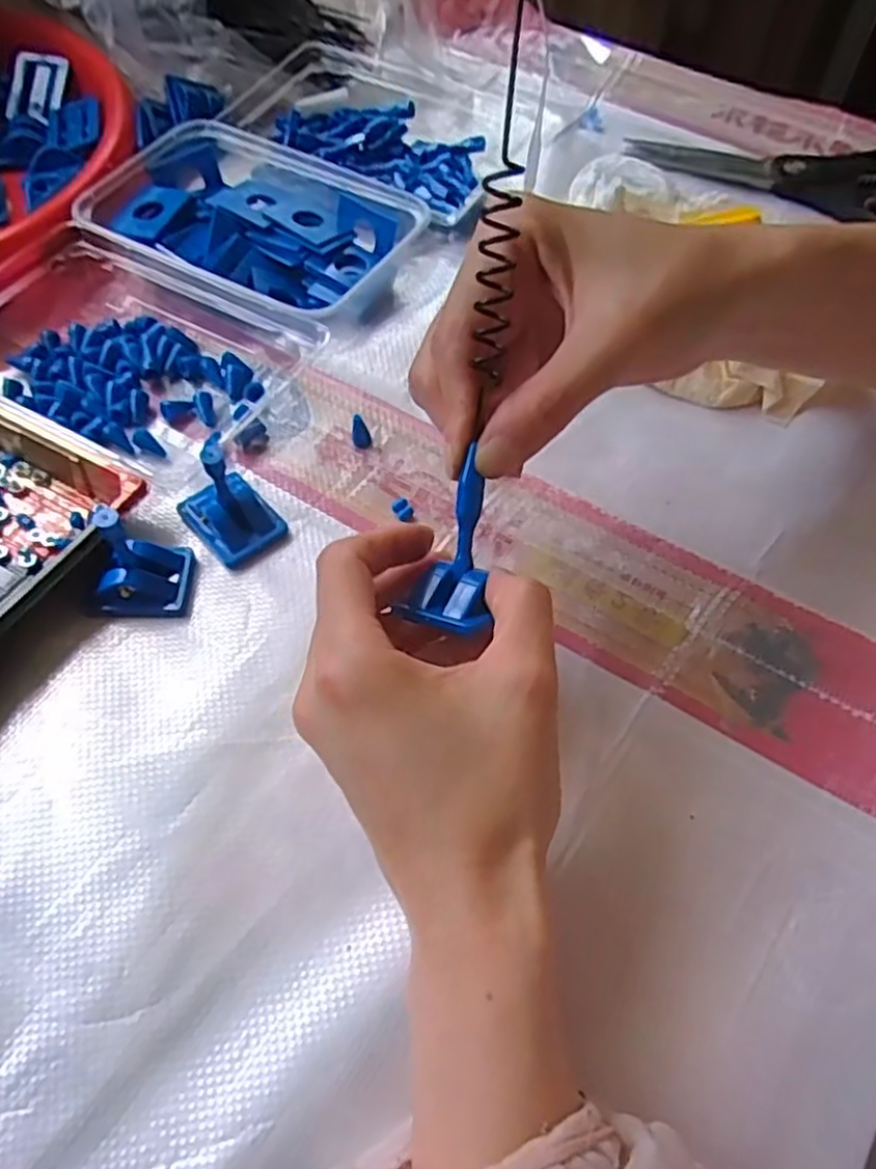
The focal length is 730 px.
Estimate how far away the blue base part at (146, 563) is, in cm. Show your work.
Endpoints: (108, 507), (108, 615)
Real span ≈ 4.6 cm
Apparent span = 615 − 507 = 108 px
Distance = focal length × real span / apparent span = 730 × 4.6 / 108 = 31.1 cm
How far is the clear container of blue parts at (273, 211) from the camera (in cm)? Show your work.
Endpoints: (110, 179), (390, 292)
Real span ≈ 16.8 cm
Apparent span = √((390 − 110)² + (292 − 179)²) = 302 px
Distance = focal length × real span / apparent span = 730 × 16.8 / 302 = 40.6 cm
